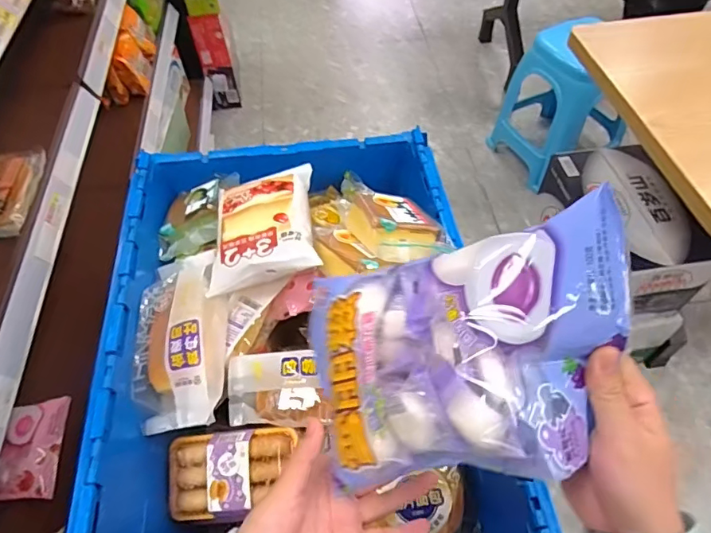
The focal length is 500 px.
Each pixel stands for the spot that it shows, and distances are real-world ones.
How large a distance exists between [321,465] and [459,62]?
2410mm

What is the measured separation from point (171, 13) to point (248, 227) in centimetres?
158.2

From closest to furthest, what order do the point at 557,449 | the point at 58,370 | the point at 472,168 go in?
the point at 557,449, the point at 58,370, the point at 472,168

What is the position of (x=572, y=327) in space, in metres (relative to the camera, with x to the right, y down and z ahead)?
(0.111, 0.031, 0.252)

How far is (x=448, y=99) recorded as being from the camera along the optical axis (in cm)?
221.4

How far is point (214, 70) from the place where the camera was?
210.2 centimetres

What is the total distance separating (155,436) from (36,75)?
0.954 metres

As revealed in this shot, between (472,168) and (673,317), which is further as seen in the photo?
(472,168)

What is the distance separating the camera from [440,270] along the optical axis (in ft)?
0.928

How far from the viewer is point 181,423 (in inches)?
21.42

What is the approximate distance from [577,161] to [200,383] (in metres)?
1.102

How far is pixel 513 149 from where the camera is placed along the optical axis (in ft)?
6.321

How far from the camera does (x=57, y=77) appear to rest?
1.134m

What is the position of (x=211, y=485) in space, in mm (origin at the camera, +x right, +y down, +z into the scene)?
(-161, 245, 560)

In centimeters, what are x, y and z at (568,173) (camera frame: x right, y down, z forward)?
(52.6, -22.9, 121.4)

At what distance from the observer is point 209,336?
0.578 m

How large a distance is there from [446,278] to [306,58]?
2677mm

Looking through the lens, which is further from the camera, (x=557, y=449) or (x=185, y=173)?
(x=185, y=173)

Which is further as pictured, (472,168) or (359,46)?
(359,46)

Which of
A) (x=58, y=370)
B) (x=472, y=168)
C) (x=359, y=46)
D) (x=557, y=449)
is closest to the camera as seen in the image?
(x=557, y=449)

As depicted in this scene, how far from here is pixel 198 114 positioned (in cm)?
204.0

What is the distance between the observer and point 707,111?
979mm

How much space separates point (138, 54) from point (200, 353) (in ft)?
4.109
